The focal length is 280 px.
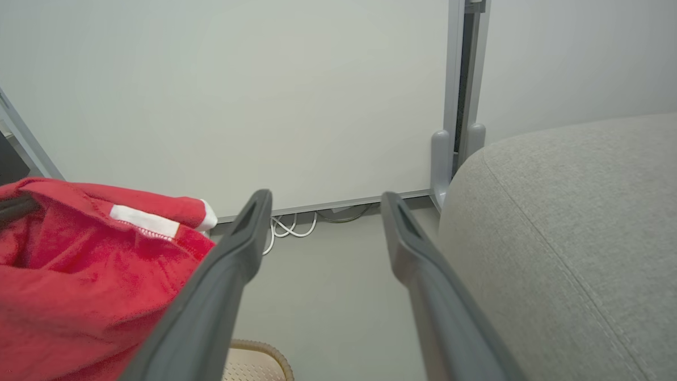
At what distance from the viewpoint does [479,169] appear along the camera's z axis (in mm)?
358

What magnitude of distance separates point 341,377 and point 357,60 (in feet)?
1.912

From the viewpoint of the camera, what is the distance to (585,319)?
0.189m

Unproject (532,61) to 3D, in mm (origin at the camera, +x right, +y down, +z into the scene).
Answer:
(394, -264, 559)

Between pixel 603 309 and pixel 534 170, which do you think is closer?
pixel 603 309

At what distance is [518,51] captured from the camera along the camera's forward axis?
1.799 feet

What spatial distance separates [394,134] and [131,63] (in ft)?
1.871

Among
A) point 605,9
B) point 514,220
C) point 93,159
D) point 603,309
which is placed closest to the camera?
point 603,309

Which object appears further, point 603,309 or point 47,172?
point 47,172

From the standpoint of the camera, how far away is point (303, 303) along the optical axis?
606mm

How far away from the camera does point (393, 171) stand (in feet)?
2.282

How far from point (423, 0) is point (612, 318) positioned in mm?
527

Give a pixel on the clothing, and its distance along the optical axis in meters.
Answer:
[53, 278], 0.124 meters

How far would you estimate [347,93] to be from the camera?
22.85 inches

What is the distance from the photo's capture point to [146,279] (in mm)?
148

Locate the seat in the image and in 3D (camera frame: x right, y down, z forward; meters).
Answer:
[581, 210], at (0.210, 0.017, 0.240)

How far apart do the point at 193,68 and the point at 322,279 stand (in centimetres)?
53.1

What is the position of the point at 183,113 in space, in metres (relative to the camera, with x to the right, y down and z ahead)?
(-0.340, -0.168, 0.590)

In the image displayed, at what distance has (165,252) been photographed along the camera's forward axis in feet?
0.537
